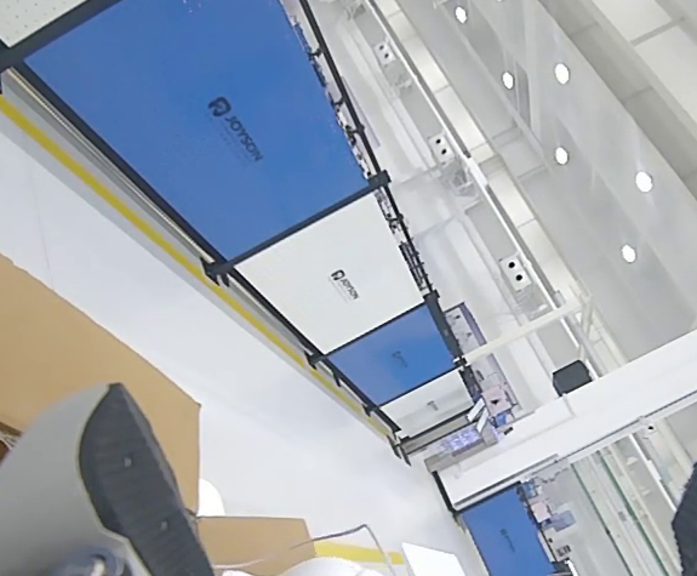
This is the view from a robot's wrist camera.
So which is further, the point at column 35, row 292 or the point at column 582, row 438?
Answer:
the point at column 582, row 438
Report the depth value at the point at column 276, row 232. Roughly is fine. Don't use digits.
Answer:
three hundred forty-eight centimetres
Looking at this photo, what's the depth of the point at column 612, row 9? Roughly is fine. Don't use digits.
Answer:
six hundred thirty-five centimetres
